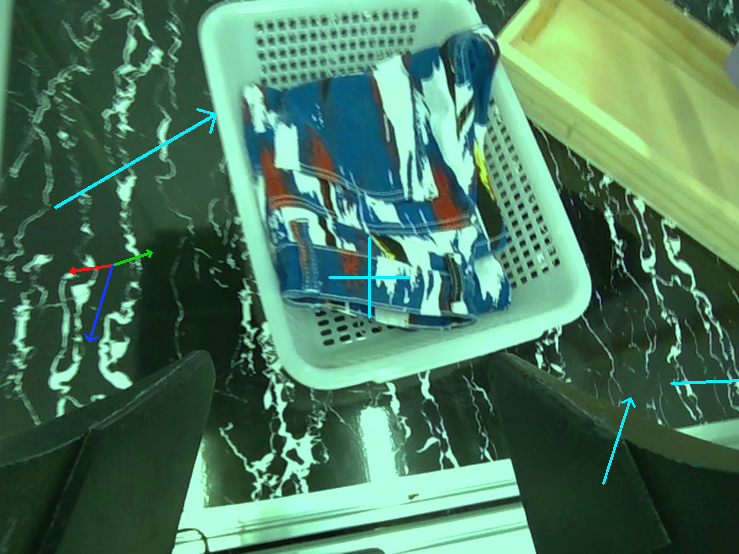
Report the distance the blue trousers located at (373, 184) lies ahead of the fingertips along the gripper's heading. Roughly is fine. roughly 29 centimetres
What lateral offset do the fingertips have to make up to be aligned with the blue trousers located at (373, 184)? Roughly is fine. right by 1 centimetre
